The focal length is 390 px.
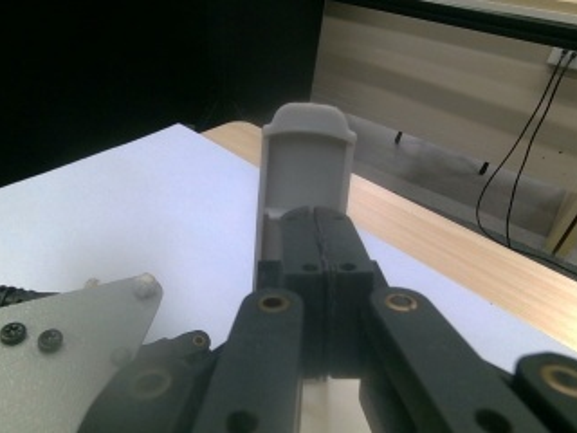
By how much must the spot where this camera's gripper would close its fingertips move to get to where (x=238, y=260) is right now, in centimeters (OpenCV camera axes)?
(-4.5, 2.9, 19.9)

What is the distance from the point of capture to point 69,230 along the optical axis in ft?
1.075

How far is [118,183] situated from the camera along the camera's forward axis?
1.260 ft

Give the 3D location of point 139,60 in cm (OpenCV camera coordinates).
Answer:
(-29.9, -31.3, 77.4)

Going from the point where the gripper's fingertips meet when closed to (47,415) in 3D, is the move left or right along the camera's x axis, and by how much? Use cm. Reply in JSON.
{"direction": "left", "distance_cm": 4.9}

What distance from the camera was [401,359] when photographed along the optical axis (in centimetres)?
5.8

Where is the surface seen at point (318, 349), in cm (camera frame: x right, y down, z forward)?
(0.6, 2.8, 8.3)

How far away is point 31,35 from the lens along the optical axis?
0.604 metres

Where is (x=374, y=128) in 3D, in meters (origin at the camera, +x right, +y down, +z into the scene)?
(0.439, -0.451, 2.034)

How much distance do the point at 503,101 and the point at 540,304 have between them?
106.8 cm

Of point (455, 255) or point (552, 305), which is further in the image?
point (455, 255)

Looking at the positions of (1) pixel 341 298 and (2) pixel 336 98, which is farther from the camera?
(2) pixel 336 98

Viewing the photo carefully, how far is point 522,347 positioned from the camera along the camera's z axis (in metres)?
0.266

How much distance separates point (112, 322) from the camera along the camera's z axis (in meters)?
0.083

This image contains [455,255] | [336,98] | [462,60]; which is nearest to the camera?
[455,255]

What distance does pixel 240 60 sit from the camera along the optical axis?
99.8 cm

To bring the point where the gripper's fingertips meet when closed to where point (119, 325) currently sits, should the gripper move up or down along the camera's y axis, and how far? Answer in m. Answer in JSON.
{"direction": "down", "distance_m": 0.018}

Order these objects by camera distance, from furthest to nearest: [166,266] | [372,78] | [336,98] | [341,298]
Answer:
1. [336,98]
2. [372,78]
3. [166,266]
4. [341,298]

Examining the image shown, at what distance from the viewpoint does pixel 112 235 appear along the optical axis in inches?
12.81

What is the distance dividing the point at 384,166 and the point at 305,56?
28.16 inches

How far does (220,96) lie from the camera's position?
0.995 m

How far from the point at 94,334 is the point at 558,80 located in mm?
1327

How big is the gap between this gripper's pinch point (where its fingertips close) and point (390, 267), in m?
0.221

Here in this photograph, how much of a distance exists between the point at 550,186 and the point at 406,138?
25.64 inches

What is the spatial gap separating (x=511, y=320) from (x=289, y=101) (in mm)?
1083

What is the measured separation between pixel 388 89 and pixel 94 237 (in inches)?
50.09

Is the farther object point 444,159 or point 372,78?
point 444,159
